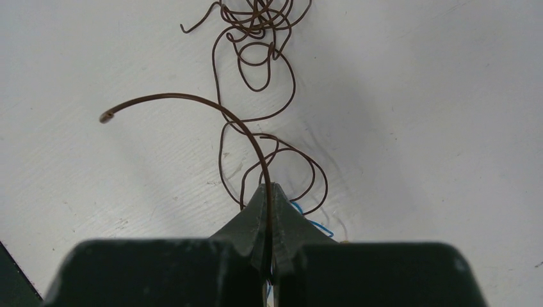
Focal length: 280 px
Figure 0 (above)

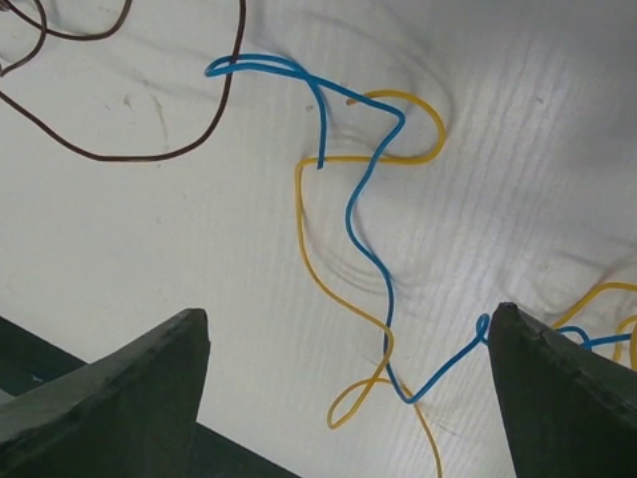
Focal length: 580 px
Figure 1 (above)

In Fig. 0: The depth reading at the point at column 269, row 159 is 23.0 cm.
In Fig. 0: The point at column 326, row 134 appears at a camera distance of 22.4 cm.
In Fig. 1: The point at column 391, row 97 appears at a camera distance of 18.5 cm.
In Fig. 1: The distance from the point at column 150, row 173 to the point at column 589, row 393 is 21.9 cm.
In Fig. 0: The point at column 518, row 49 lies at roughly 20.5 cm from the camera.
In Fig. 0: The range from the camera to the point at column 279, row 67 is 22.0 cm.
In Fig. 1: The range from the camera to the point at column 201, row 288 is 29.7 cm.
